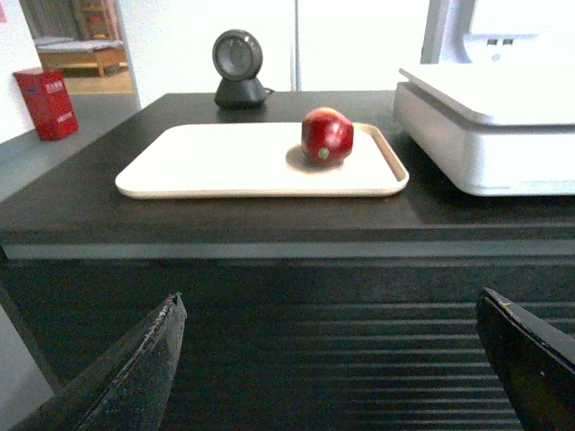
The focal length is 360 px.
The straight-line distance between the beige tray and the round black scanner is 30.9 cm.
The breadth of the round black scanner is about 8.4 cm.
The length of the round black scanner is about 13.4 cm.
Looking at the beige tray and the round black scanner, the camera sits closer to the beige tray.
